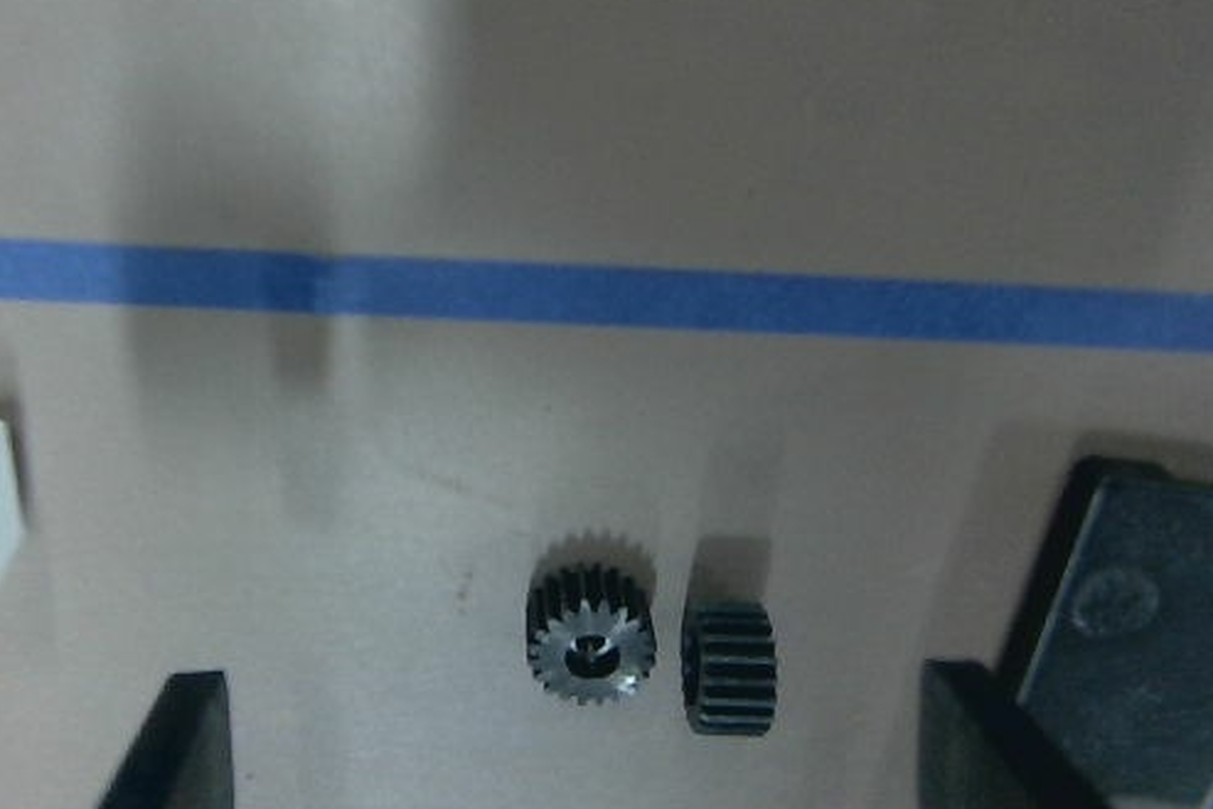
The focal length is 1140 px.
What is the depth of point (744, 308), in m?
0.175
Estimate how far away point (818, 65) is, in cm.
16.2
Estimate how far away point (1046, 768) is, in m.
0.118
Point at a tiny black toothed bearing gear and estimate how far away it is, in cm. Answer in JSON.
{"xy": [727, 635], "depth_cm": 18.7}
